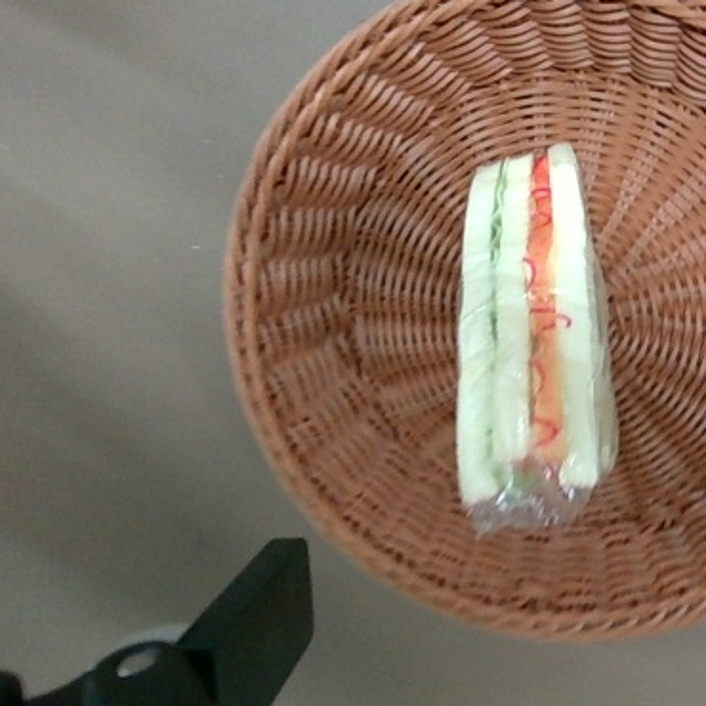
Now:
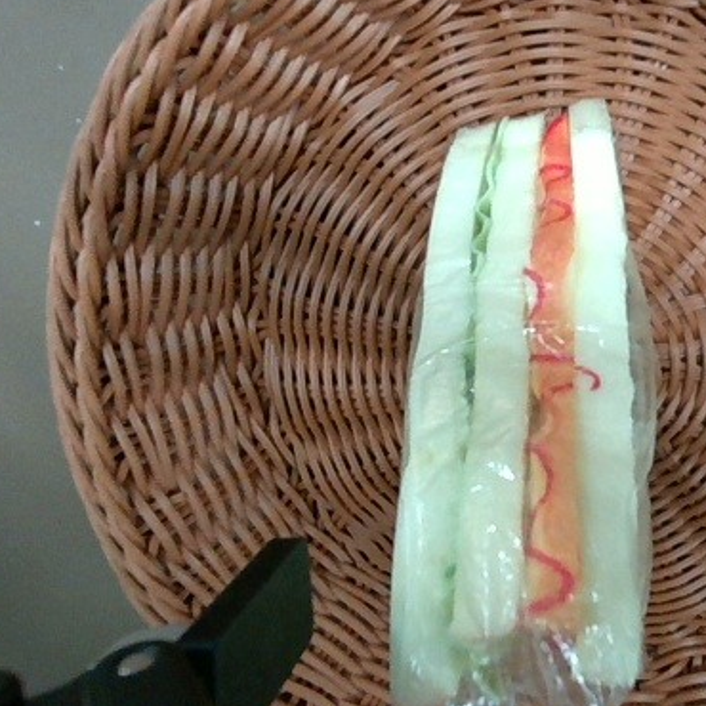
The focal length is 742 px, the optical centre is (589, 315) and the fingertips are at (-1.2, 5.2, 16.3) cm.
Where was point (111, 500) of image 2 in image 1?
[270, 424]
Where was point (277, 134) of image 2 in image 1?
[357, 177]
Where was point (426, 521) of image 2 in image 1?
[474, 405]
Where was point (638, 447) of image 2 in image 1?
[595, 358]
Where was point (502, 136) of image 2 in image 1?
[506, 171]
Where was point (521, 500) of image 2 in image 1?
[527, 391]
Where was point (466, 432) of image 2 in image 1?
[493, 355]
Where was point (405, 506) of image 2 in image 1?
[461, 398]
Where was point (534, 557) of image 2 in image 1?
[536, 421]
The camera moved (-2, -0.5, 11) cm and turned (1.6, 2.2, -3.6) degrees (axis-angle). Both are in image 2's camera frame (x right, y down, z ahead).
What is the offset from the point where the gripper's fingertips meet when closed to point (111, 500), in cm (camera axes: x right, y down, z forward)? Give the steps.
Match in image 1: (270, 424)
Lens distortion: small
With the camera's turn undone = (270, 424) rotated by (-1.6, -2.2, 3.6) degrees = (227, 426)
Parallax in x = 227 - 111 = 116 px
Pixels from centre = 227 - 589 = -362 px
Depth = (focal length * move right - pixels from centre * move ahead) / parallax = (742 * (-2) - (-362) * 11) / 116 = (-1484 - (-3982)) / 116 = 2498 / 116 = 21.5 cm
Right of the camera = (x - centre x) * depth / focal length = (111 - 589) * 21.5 / 742 = -13.9 cm
Down from the camera = (y - centre y) * depth / focal length = (500 - 315) * 21.5 / 742 = 5.4 cm
From the fingertips = (right, down, depth) - fingertips = (-13.9, 5.4, 21.5) - (-1.2, 5.2, 16.3) = (-12.7, 0.2, 5.2) cm
Between the fingers? no
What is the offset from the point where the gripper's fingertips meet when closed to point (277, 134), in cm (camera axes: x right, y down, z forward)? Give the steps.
Match in image 1: (357, 177)
Lens distortion: small
With the camera's turn undone = (357, 177) rotated by (-1.6, -2.2, 3.6) degrees = (335, 181)
Parallax in x = 335 - 277 = 58 px
Pixels from centre = 335 - 589 = -254 px
Depth = (focal length * move right - pixels from centre * move ahead) / parallax = (742 * (-2) - (-254) * 11) / 58 = (-1484 - (-2794)) / 58 = 1310 / 58 = 22.6 cm
Right of the camera = (x - centre x) * depth / focal length = (277 - 589) * 22.6 / 742 = -9.5 cm
Down from the camera = (y - centre y) * depth / focal length = (134 - 315) * 22.6 / 742 = -5.5 cm
From the fingertips = (right, down, depth) - fingertips = (-9.5, -5.5, 22.6) - (-1.2, 5.2, 16.3) = (-8.3, -10.7, 6.3) cm
Between the fingers? no
